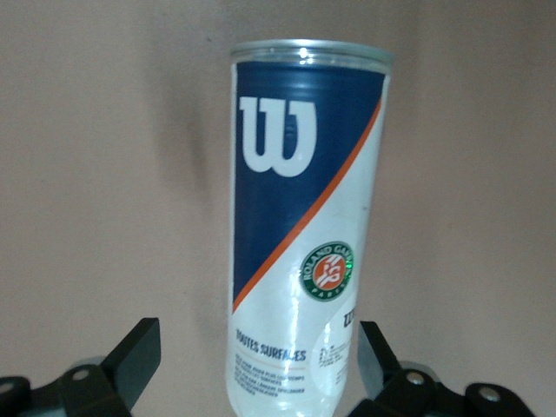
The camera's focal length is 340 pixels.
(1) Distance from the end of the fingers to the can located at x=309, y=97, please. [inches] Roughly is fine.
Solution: Roughly 4 in
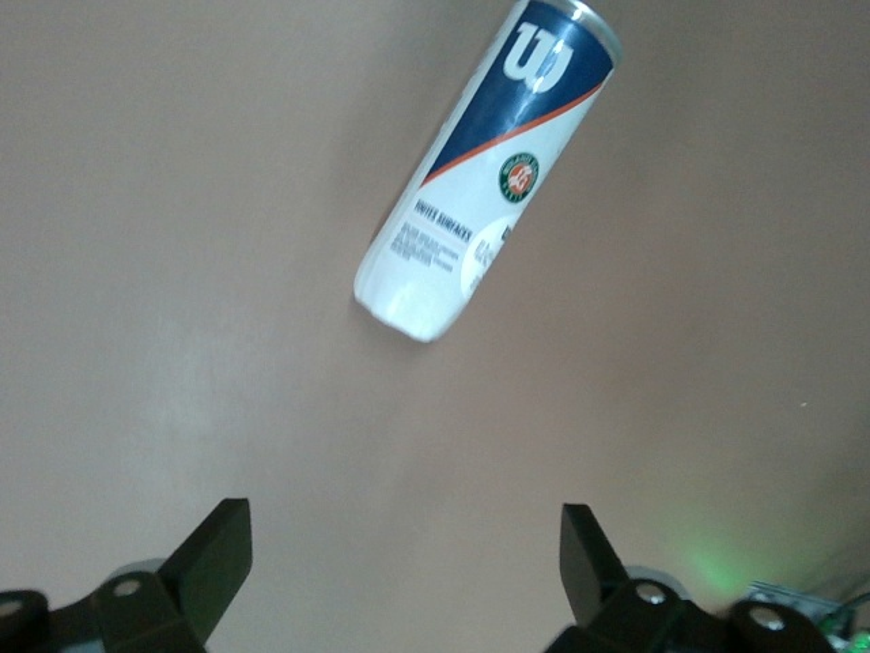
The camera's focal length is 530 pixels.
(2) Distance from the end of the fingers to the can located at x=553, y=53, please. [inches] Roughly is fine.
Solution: Roughly 10 in
